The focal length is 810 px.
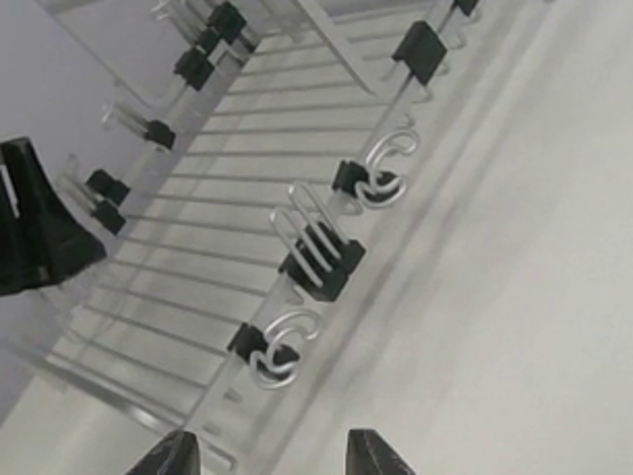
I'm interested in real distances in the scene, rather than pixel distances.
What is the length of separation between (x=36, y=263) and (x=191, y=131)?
0.29 m

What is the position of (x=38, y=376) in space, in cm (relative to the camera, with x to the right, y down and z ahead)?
(-26.4, 13.2, 75.1)

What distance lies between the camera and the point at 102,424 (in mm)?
635

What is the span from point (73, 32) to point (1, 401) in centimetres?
36.5

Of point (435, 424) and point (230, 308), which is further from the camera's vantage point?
point (230, 308)

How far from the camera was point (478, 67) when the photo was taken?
62.1 cm

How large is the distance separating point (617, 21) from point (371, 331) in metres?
0.26

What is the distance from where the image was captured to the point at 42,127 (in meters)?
0.81

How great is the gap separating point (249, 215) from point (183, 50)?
0.20 m

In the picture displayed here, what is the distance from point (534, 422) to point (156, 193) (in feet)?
1.61

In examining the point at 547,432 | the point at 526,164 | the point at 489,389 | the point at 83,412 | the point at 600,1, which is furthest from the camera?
the point at 83,412

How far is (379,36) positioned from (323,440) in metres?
0.38

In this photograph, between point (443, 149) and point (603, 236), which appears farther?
point (443, 149)

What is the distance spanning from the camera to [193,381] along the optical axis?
58.8cm

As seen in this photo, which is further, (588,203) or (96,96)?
(96,96)

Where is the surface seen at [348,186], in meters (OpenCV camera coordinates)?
(0.019, -0.030, 0.502)

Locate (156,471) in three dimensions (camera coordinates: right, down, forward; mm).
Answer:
(-23, 34, 114)

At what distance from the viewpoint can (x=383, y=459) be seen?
122mm

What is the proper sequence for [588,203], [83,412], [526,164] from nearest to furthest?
1. [588,203]
2. [526,164]
3. [83,412]

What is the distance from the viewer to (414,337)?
48.3cm

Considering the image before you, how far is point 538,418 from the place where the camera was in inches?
15.53

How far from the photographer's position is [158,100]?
2.459 ft

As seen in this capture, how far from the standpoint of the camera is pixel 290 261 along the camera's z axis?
479mm
